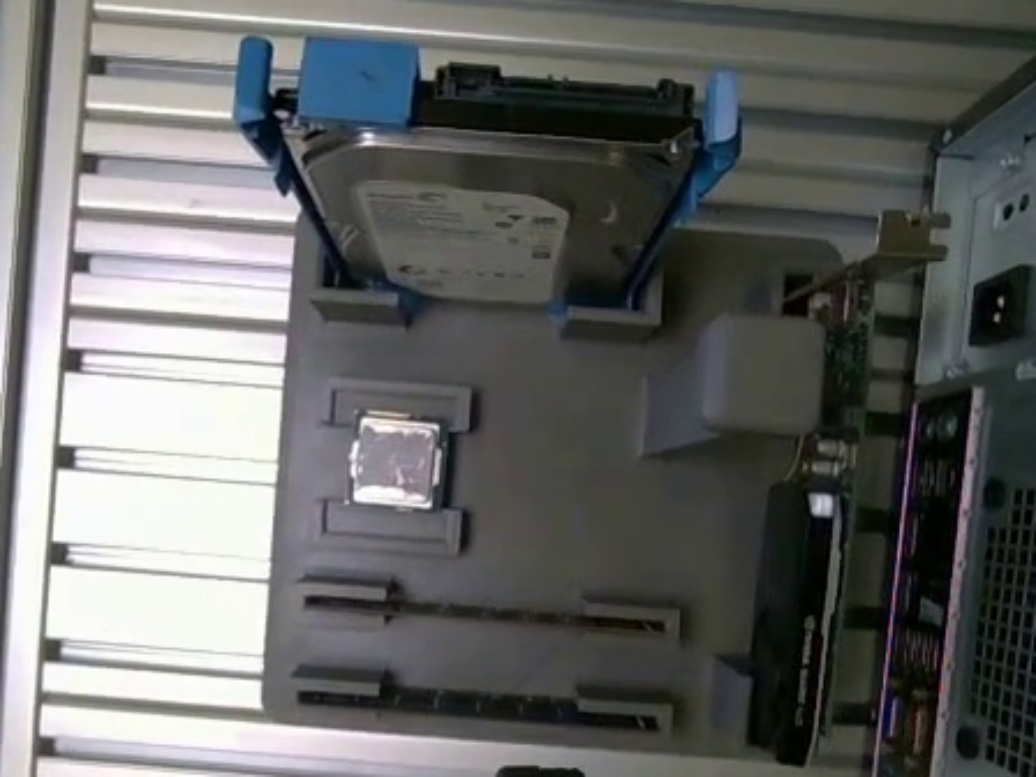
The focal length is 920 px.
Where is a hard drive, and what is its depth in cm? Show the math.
Location: (484, 186)
Opposite edges: (271, 163), (697, 203)
Span in pixels = sqrt((697 - 271)^2 + (203 - 163)^2) = 428 px
Actual span ≈ 11.0 cm
Depth = focal length * actual span / span in pixels = 920 * 11.0 / 428 = 23.6 cm
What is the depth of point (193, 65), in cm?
36.7
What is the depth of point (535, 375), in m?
0.359
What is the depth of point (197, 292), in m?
0.367
